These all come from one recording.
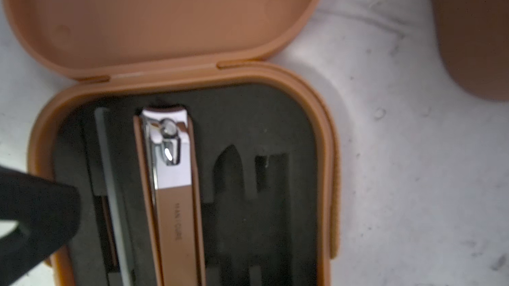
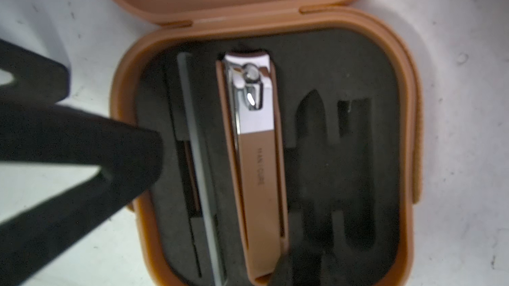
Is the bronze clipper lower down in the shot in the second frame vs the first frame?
no
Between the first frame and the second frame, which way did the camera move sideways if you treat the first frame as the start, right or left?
left
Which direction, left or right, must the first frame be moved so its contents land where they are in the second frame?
right
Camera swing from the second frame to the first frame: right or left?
right
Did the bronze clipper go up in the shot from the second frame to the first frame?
no
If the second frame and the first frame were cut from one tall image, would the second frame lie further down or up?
down
